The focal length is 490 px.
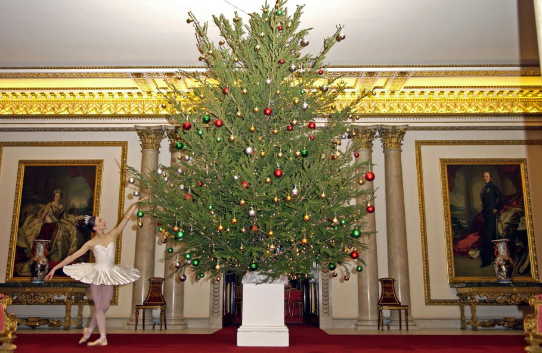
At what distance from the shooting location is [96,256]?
6.17m

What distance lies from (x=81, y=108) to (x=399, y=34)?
23.3 ft

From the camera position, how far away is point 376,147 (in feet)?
36.3

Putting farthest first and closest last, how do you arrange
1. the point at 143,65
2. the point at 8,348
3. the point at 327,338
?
the point at 143,65, the point at 327,338, the point at 8,348

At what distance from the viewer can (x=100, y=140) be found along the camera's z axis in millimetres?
11200

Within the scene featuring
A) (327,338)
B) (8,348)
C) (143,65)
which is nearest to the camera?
(8,348)

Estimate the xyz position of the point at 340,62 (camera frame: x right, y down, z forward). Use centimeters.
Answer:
(134, -221, 942)

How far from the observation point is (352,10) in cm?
752

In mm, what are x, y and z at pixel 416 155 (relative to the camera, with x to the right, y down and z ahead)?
(3283, -471, 10966)

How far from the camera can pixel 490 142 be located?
11.0m

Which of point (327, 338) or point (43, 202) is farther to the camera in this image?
point (43, 202)

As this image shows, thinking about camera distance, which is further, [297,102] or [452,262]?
[452,262]

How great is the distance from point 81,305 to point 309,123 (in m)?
6.94

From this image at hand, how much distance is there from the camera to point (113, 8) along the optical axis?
24.3ft

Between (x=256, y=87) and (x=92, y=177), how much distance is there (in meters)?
6.92

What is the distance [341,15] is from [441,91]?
4.03 meters

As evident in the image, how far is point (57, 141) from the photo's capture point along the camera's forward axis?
1120cm

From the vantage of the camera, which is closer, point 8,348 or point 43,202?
point 8,348

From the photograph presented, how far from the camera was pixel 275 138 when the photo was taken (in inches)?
214

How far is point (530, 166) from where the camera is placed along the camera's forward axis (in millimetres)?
10905

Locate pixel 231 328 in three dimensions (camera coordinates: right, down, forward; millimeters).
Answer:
(-811, 3132, 10042)

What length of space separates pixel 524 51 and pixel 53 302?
10.3 metres

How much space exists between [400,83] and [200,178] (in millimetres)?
6397
